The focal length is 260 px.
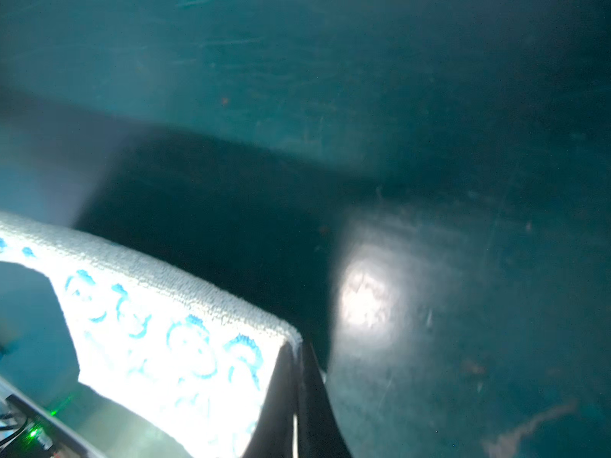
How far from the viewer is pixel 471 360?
13.2cm

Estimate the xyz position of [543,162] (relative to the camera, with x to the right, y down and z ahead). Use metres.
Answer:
(0.083, -0.022, 0.094)

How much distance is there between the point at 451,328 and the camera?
5.05 inches

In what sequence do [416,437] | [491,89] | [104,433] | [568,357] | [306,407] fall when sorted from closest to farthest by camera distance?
1. [306,407]
2. [491,89]
3. [568,357]
4. [416,437]
5. [104,433]

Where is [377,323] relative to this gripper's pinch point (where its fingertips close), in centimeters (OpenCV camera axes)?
(4.4, 0.1, 4.4)

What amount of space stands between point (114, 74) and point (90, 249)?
0.303ft

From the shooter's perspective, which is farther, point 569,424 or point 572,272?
point 569,424

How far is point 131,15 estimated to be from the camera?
119 mm

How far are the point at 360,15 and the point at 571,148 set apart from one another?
0.275 ft

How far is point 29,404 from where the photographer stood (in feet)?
1.374

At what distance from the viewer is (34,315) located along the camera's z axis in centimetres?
29.4

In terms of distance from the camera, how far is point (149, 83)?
0.130 metres

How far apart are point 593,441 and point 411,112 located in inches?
6.24

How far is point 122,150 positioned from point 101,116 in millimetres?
23

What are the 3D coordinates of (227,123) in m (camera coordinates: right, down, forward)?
(-0.039, -0.050, 0.125)

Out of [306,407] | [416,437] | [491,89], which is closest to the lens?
[306,407]

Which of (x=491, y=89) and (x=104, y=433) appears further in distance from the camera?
(x=104, y=433)

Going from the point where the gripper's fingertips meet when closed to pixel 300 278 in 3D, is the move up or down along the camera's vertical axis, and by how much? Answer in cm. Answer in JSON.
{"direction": "up", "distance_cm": 2.0}

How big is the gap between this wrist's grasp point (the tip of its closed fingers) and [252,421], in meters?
0.076

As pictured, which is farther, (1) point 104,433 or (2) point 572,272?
(1) point 104,433

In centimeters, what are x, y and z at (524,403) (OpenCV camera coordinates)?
(10.2, 7.6, 13.1)

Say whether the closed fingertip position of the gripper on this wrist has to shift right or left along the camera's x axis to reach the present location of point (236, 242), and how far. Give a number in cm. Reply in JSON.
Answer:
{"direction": "left", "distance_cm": 3.4}

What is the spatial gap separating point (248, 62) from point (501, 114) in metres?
0.101

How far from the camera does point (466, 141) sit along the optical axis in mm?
98

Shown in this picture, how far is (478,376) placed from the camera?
0.134 meters

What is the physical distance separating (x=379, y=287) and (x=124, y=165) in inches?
6.66

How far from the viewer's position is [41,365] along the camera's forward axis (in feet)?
1.141
